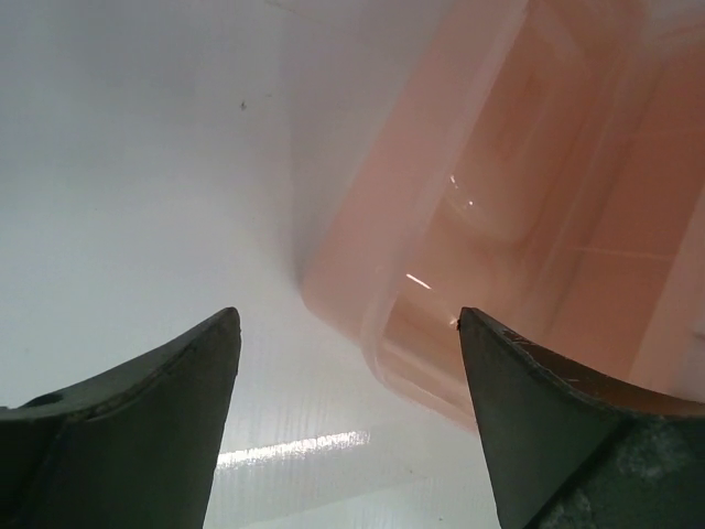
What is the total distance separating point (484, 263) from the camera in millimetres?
328

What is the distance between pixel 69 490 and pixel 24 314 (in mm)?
159

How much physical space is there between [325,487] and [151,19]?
0.281 m

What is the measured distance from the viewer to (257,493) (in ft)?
0.825

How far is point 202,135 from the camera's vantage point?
8.42 inches

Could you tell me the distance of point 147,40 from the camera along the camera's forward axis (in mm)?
197

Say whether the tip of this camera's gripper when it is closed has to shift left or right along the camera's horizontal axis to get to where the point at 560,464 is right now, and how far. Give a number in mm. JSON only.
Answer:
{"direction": "right", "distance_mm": 39}

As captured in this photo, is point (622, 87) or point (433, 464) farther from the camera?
point (622, 87)

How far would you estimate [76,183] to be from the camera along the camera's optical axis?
7.43 inches

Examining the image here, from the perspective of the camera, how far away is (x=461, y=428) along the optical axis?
0.330m

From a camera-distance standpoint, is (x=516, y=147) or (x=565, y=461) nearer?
(x=565, y=461)

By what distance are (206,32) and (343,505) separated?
0.293 m

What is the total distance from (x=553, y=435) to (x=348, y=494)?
0.244 m

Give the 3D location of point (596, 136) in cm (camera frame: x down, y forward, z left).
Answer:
(-11.5, 37.6, -21.3)

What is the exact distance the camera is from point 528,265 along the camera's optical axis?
0.352 meters

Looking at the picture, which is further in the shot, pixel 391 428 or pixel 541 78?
pixel 541 78

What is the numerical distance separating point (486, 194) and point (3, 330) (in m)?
0.295

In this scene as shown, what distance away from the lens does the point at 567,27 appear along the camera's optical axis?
34.6 centimetres

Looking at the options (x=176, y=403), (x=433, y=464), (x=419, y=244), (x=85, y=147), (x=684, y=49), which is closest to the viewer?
(x=176, y=403)

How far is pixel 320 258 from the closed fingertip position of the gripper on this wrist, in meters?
0.110

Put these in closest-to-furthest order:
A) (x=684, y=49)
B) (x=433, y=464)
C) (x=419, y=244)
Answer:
1. (x=419, y=244)
2. (x=433, y=464)
3. (x=684, y=49)

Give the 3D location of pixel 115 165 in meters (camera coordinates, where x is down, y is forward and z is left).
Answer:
(-0.046, 0.196, 0.111)

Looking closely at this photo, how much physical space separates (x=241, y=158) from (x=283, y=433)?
161 millimetres

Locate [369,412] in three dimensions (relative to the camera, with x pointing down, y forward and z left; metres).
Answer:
(0.099, 0.288, -0.009)

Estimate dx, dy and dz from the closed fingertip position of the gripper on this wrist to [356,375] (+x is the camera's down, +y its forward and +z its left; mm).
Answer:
(53, 129, -3)

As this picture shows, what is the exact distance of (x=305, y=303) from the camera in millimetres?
254

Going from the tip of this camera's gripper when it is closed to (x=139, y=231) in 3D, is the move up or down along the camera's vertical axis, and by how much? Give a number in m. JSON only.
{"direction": "up", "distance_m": 0.035}
